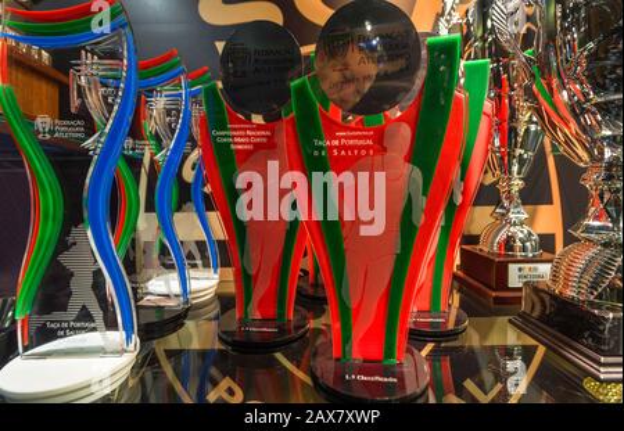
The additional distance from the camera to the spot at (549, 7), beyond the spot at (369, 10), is 8 cm.
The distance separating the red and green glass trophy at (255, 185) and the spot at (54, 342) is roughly 20 cm.
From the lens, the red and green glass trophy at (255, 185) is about 40 cm away.
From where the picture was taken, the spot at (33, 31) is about 33 cm away.
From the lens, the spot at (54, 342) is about 35 cm away.
